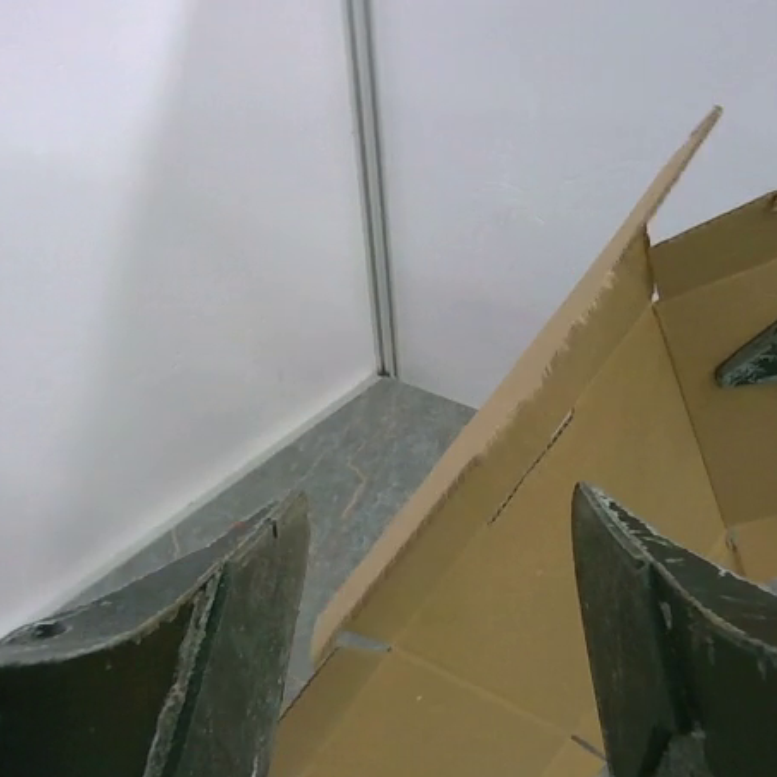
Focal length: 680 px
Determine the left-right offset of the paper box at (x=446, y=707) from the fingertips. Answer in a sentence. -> The left/right displacement of the paper box relative to the tool tip is 0.2 cm to the right.
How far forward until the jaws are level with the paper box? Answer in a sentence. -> The axial distance from the jaws to the paper box is 1.4 cm.
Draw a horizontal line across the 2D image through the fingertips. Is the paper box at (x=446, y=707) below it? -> Yes.
